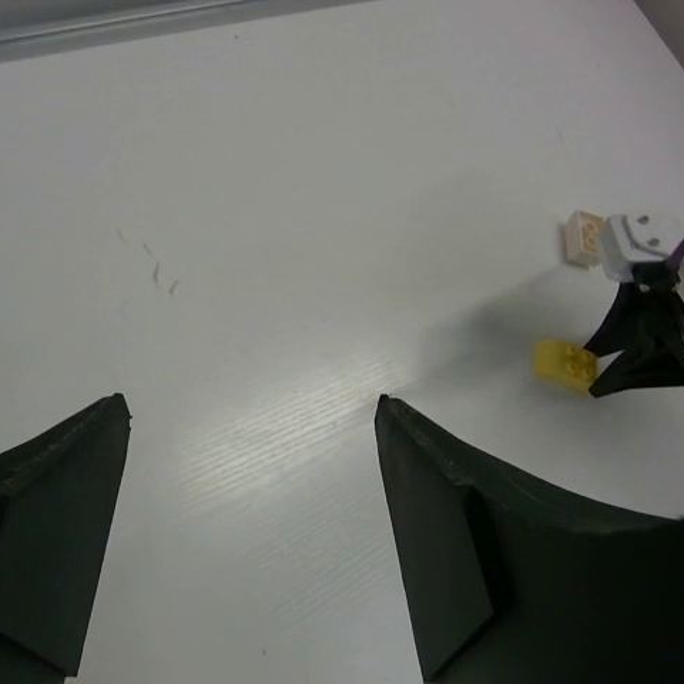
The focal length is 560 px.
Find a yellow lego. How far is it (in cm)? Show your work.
Pixel: (562, 362)
Opposite edges: (534, 351), (596, 375)
Size in the image = sqrt((596 - 534)^2 + (375 - 351)^2) = 66 px
Physical size: about 5.4 cm
Distance from the camera = focal length * physical size / size in the image = 560 * 5.4 / 66 = 45.8 cm
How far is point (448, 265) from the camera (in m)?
0.502
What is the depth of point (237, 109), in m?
0.495
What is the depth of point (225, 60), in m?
0.509
